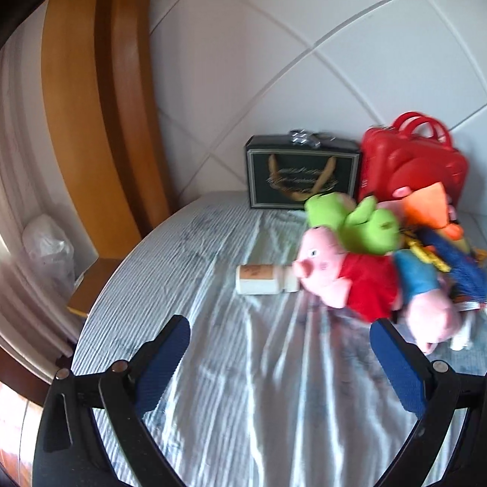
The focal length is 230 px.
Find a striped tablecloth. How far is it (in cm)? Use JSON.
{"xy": [264, 393], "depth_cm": 25.8}
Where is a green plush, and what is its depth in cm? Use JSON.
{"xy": [357, 225], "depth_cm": 39.0}
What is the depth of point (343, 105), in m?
0.493
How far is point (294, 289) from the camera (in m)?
0.376
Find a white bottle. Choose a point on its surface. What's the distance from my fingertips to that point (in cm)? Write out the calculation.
Where the fingertips would meet: pixel (277, 313), depth ~ 13.1 cm
White bottle: pixel (264, 279), depth ~ 36.1 cm
Forward = object depth - fingertip depth = 36.1 - 13.1 = 23.0 cm
Right of the fingertips ~ -2.1 cm
Down from the fingertips ~ 0.6 cm
Total distance = sqrt(forward**2 + right**2 + down**2) = sqrt(23.0**2 + (-2.1)**2 + 0.6**2) = 23.1 cm
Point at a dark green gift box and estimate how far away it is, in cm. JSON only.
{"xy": [301, 180], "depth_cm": 53.1}
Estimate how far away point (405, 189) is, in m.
0.431
